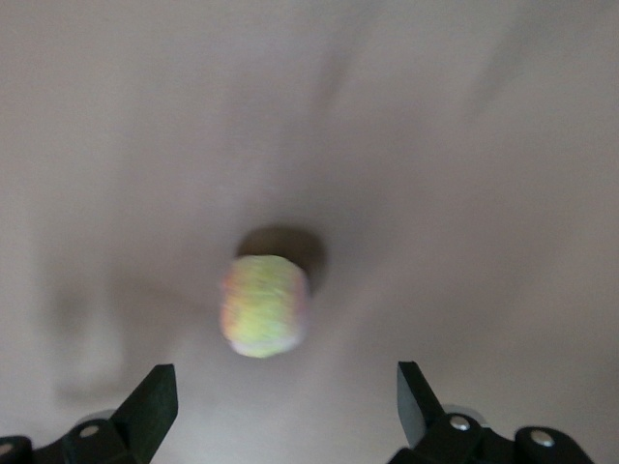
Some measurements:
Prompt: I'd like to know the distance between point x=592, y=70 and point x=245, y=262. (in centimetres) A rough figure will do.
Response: 26 cm

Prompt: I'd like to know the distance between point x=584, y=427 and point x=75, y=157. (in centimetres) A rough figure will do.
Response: 55 cm

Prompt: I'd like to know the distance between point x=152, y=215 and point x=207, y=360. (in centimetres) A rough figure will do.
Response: 17 cm

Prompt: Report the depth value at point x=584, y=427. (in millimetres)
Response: 393 mm

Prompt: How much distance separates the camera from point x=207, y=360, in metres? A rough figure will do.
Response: 0.39 m

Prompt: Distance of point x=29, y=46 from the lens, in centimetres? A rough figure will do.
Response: 24 cm

